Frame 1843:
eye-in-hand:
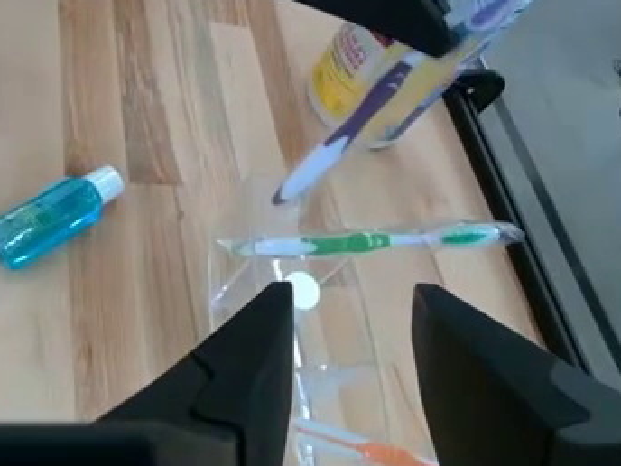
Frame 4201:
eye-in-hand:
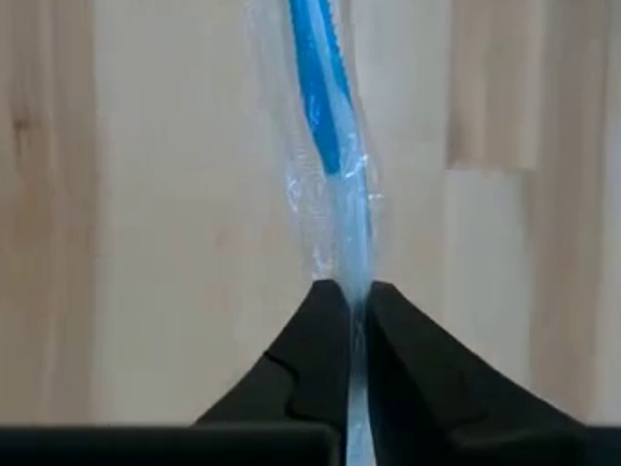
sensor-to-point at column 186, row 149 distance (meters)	0.214
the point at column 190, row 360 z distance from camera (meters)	0.224
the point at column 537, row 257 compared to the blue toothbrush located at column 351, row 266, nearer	blue toothbrush located at column 351, row 266
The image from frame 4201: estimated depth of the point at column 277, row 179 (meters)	0.225
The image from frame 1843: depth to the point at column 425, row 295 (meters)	0.101
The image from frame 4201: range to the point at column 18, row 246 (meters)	0.202
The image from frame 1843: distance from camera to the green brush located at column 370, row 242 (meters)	0.355
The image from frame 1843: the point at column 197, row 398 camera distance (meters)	0.064
